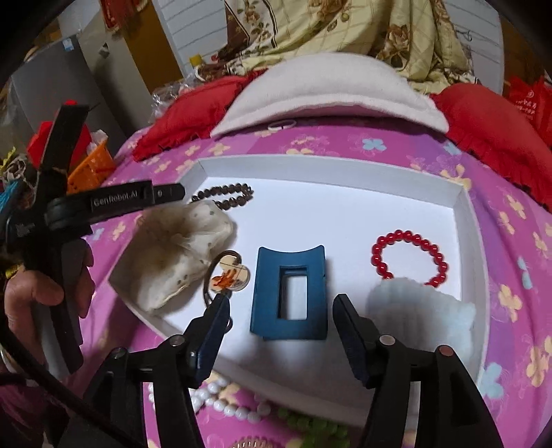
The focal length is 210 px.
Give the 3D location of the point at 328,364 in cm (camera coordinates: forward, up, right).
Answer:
(12.6, -8.2, 3.4)

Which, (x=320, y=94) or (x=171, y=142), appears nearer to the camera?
(x=320, y=94)

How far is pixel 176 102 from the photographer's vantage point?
1.424 ft

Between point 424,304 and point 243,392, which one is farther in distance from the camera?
point 243,392

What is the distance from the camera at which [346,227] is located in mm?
187

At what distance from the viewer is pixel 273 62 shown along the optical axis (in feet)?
1.82

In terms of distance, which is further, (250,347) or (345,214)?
(345,214)

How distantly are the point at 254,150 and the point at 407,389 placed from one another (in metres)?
0.34

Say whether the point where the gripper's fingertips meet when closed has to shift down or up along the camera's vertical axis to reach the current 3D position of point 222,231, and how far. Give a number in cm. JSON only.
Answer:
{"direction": "up", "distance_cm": 4.9}

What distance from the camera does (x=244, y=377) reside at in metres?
0.12

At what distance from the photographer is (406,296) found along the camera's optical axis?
10.3 centimetres

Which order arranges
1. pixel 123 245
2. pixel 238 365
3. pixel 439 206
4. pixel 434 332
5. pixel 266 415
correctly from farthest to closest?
pixel 123 245 → pixel 439 206 → pixel 238 365 → pixel 266 415 → pixel 434 332

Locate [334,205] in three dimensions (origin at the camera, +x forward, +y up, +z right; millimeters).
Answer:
(206, 39, 57)

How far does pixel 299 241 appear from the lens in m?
0.19

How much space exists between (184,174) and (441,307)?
30.9cm

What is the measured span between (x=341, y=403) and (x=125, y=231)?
362 millimetres

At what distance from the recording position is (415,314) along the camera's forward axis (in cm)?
9.5

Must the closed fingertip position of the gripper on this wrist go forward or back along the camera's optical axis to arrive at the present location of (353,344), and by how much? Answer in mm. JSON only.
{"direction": "back", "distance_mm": 48}

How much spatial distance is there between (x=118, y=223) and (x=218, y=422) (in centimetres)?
35.3

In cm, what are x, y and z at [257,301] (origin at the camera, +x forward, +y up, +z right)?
(13.2, -3.6, -1.3)

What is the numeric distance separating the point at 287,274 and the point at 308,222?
0.06m

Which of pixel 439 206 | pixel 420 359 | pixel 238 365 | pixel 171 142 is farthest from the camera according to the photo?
pixel 171 142

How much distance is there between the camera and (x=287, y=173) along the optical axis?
238 millimetres

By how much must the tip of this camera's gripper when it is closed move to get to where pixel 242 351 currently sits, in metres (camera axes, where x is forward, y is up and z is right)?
(0.015, -0.044, -0.028)

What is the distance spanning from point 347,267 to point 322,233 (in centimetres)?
4.1

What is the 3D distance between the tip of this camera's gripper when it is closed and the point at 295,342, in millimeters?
37

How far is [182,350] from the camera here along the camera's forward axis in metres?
0.07
